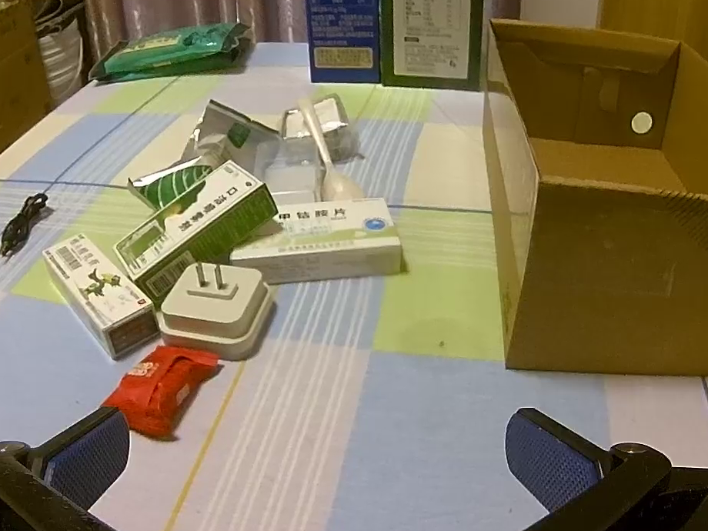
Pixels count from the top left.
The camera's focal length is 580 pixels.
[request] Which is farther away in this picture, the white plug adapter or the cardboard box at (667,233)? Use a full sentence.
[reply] Of the white plug adapter and the cardboard box at (667,233), the camera is farther from the white plug adapter.
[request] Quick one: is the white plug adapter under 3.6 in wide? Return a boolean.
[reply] True
